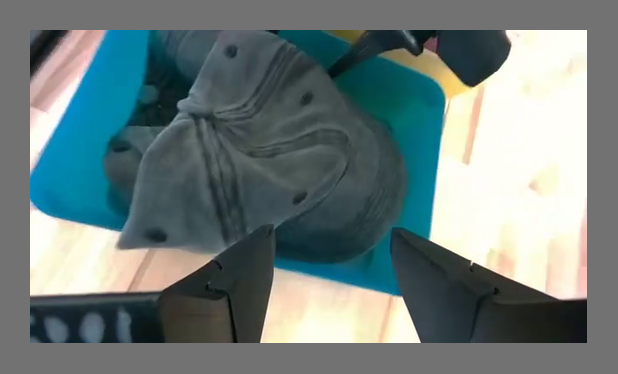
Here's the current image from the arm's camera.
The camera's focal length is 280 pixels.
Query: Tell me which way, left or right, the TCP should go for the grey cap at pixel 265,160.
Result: left
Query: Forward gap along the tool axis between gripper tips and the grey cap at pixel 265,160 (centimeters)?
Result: 7.1 cm
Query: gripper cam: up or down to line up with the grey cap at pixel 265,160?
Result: up
